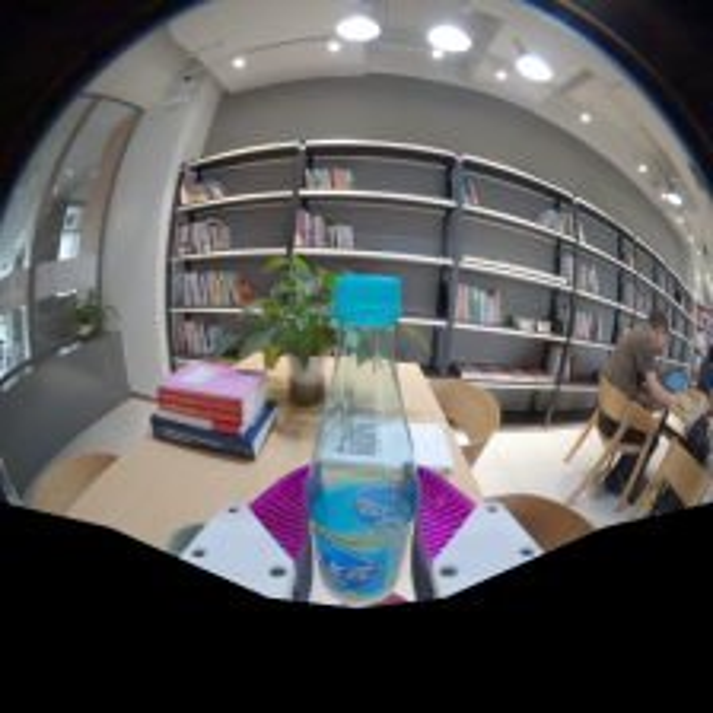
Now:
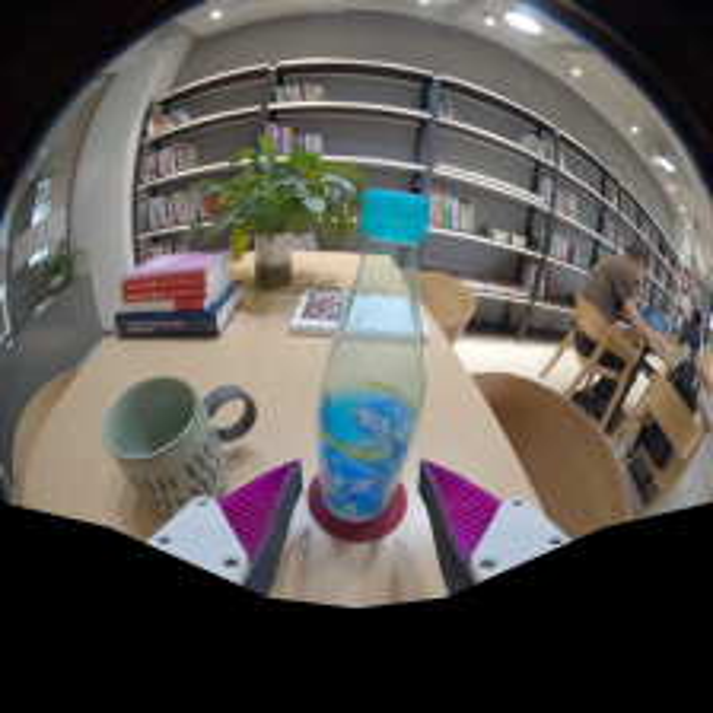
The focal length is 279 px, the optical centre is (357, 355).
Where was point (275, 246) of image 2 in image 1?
[309, 368]
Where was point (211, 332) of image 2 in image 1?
[247, 456]
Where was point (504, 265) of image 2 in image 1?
[530, 353]
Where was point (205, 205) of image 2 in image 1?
[238, 289]
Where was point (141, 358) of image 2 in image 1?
[178, 468]
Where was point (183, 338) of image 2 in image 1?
[219, 456]
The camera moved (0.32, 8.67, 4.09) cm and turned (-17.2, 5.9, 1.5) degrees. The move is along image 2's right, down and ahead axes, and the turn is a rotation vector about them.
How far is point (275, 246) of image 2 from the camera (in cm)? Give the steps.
Same point in image 1: (309, 368)
Lens distortion: too large to triangulate
Estimated depth ≈ 59.2 cm
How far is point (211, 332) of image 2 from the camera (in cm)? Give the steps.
Same point in image 1: (247, 456)
Lens distortion: too large to triangulate
Estimated depth ≈ 42.5 cm
